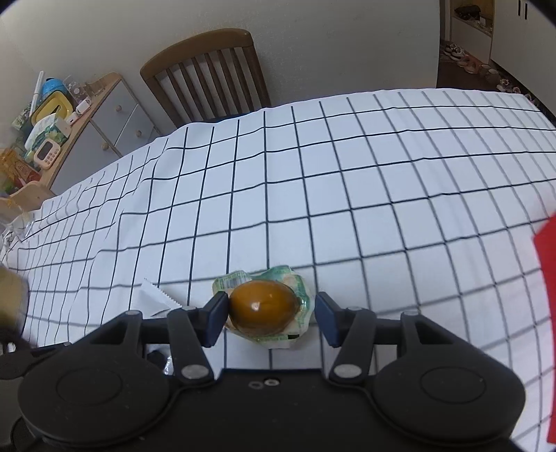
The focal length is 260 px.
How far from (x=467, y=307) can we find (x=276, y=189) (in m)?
0.206

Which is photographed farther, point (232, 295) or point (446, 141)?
point (446, 141)

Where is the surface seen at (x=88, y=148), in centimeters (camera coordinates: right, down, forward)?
(-53.4, -25.7, 57.9)

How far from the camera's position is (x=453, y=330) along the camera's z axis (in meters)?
0.150

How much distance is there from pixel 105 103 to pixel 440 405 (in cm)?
98.9

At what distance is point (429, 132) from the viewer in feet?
0.795

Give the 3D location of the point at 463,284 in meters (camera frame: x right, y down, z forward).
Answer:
(0.151, 0.038, 0.163)

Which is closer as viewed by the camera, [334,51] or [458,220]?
[458,220]

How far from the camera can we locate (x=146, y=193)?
0.302 metres

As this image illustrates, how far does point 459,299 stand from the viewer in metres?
0.159

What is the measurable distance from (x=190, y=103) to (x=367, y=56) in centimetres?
72.9

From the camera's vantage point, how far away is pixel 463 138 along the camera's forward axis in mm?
227

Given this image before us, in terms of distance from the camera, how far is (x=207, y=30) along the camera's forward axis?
0.662 meters

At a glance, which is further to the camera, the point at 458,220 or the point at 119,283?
the point at 119,283

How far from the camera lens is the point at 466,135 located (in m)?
0.227

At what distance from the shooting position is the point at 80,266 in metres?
0.288

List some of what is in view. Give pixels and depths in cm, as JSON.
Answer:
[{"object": "grey drawer cabinet", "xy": [104, 122], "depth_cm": 65.0}, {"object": "egg packet", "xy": [262, 306], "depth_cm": 13.0}, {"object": "white packet", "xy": [153, 296], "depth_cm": 22.3}]

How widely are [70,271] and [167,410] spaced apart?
0.371m
